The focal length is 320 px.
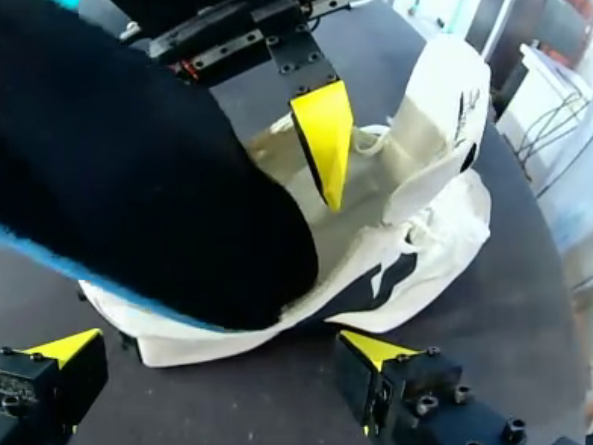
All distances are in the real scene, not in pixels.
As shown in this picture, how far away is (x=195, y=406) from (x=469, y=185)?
0.785 feet

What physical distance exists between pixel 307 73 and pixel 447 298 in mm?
209

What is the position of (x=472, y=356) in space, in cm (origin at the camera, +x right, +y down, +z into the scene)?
(15.1, 10.6, 21.9)

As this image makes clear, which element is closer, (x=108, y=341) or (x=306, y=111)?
(x=306, y=111)

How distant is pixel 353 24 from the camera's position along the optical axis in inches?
17.78

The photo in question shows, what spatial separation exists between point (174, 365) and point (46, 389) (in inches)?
5.35

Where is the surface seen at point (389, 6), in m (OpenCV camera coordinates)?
(0.223, -0.438, 0.543)

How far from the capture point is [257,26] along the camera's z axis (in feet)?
0.40

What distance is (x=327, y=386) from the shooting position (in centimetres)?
19.1

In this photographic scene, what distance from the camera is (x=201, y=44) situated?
0.13 metres

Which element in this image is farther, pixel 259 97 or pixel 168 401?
pixel 259 97

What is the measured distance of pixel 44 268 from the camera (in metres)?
0.18

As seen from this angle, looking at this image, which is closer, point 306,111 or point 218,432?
point 306,111

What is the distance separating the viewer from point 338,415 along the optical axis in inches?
7.19

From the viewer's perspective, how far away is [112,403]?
15.5 cm

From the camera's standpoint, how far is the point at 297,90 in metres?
0.12

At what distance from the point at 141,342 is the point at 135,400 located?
0.146 feet
